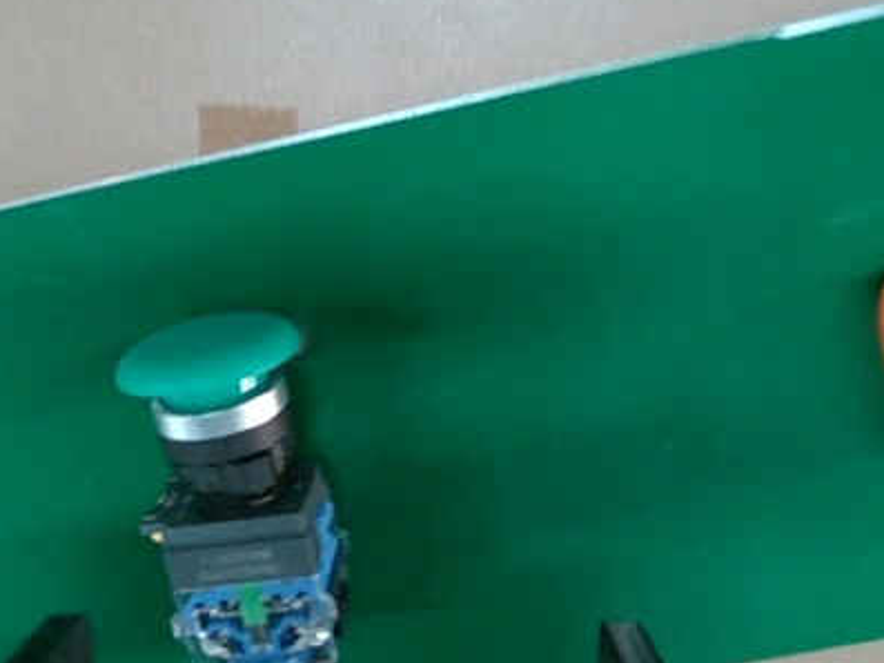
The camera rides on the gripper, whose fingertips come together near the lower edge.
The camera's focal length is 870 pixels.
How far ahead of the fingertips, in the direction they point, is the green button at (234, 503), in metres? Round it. 0.02
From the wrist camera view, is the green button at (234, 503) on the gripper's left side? Yes
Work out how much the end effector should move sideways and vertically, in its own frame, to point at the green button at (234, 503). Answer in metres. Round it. 0.03 left / 0.02 up
